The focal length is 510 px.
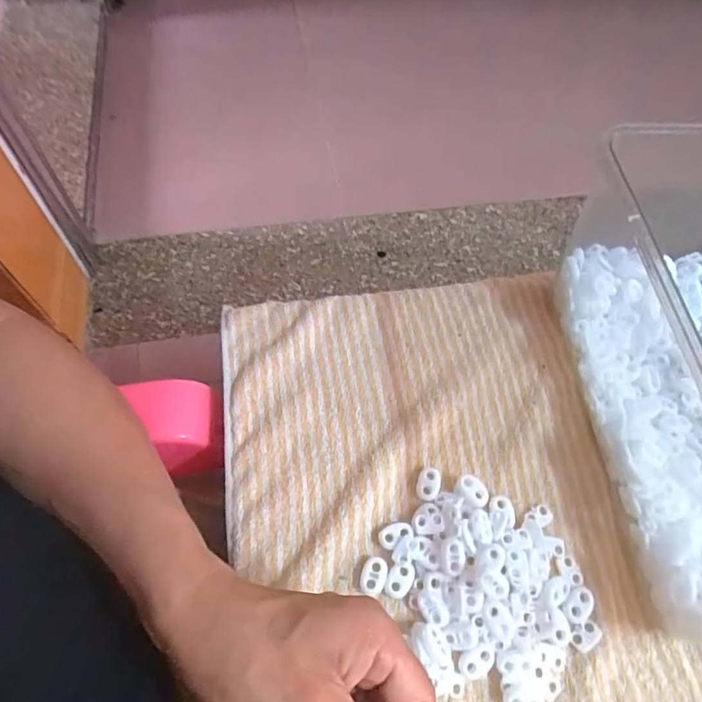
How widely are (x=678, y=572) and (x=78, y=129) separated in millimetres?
1245

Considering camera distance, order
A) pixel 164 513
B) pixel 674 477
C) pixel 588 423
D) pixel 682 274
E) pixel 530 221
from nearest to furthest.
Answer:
pixel 164 513
pixel 674 477
pixel 588 423
pixel 682 274
pixel 530 221

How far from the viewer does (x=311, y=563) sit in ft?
1.016

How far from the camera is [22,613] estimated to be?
0.252m

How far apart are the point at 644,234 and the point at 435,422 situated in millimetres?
214

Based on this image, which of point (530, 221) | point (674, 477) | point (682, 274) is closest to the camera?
point (674, 477)

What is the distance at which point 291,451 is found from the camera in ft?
1.140

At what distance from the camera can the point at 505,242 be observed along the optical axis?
3.730ft

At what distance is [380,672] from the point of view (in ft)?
0.748

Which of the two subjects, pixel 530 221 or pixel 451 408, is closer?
pixel 451 408

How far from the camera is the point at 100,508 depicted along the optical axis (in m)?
0.258

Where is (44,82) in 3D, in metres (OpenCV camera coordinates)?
(-0.691, -0.605, 1.158)

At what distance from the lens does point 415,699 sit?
230 mm

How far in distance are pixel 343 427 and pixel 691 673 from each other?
25.6 cm

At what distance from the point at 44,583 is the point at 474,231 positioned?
3.334 feet

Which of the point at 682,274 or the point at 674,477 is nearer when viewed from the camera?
the point at 674,477

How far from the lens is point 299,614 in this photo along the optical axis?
227 millimetres

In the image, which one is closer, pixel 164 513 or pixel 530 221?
pixel 164 513

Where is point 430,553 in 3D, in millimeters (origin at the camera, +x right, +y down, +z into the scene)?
(49, 126, 316)

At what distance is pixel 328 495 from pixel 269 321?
138mm

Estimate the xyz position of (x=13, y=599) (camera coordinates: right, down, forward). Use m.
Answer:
(-0.166, 0.122, 0.251)

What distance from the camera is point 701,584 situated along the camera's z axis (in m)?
0.290

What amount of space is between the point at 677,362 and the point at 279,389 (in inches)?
11.76
